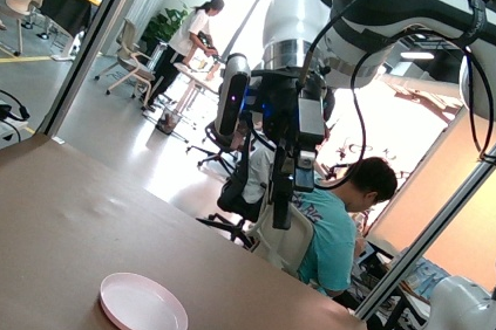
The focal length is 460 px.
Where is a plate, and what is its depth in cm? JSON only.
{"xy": [143, 309], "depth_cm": 88.4}
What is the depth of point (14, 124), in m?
1.252
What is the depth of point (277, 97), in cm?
60.5
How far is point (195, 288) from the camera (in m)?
1.094
